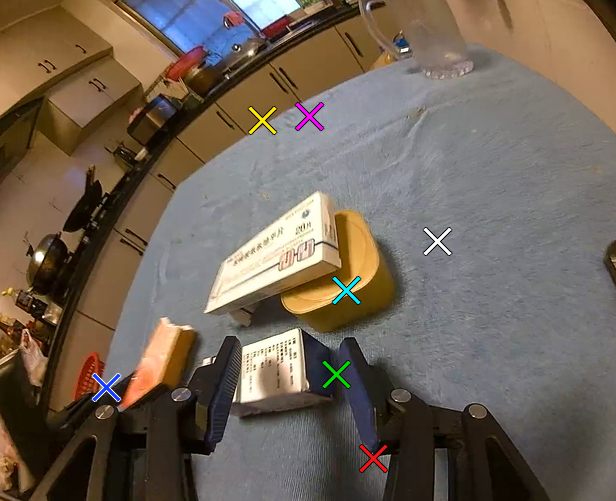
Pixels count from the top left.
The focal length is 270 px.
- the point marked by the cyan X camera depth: 13.8 cm
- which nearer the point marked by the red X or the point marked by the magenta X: The point marked by the red X
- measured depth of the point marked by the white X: 15.7 cm
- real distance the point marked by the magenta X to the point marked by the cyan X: 33.6 cm
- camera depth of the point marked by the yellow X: 133.3 cm
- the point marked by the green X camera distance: 14.3 cm
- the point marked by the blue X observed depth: 27.7 cm
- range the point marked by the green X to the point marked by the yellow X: 145.1 cm
